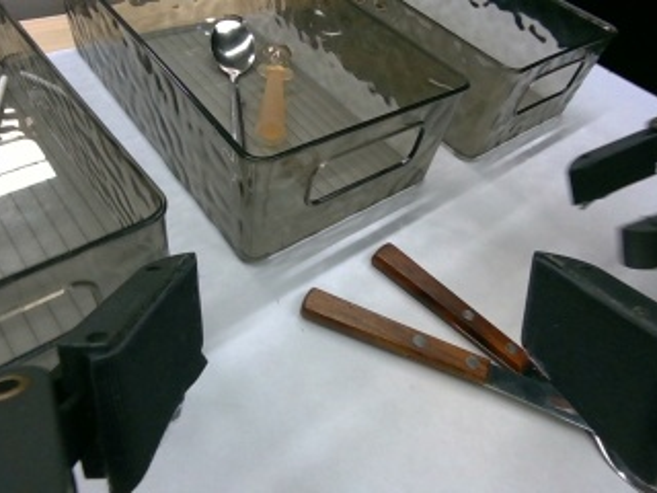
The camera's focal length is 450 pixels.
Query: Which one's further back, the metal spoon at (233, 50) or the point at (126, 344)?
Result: metal spoon at (233, 50)
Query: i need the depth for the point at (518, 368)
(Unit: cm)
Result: 22.4
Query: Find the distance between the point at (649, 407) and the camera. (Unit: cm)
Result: 6.8
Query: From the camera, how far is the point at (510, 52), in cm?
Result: 42.6
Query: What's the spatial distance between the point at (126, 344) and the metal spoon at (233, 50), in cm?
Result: 33.1
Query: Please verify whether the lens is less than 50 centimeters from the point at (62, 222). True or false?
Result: True
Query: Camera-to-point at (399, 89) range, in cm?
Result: 30.3
